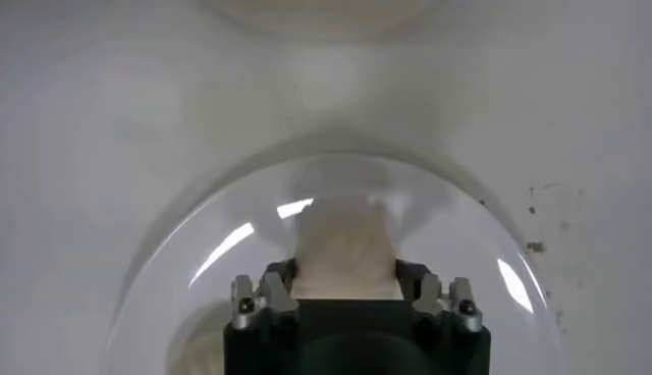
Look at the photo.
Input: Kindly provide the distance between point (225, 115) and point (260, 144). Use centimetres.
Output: The distance from point (225, 115) to point (260, 144) is 3.5 cm.
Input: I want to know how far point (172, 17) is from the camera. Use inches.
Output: From where the picture was taken, point (172, 17) is about 10.2 in away.
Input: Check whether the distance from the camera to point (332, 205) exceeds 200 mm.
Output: yes
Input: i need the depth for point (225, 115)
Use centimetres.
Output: Looking through the camera, point (225, 115) is about 25.6 cm away.
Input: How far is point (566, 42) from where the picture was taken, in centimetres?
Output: Point (566, 42) lies at roughly 28.6 cm from the camera.
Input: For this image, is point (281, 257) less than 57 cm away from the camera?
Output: yes
